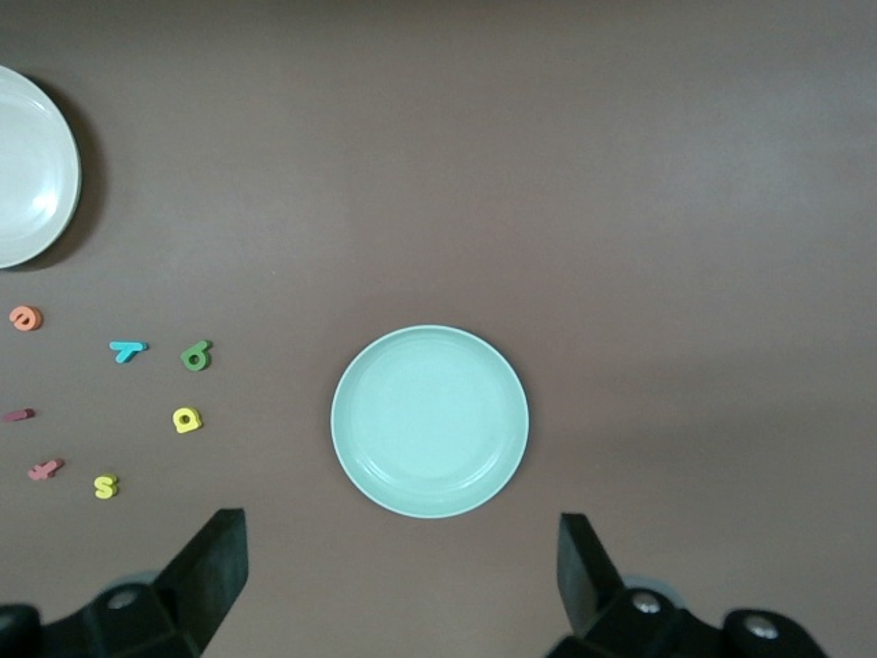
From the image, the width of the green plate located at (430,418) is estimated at 19.8 centimeters.
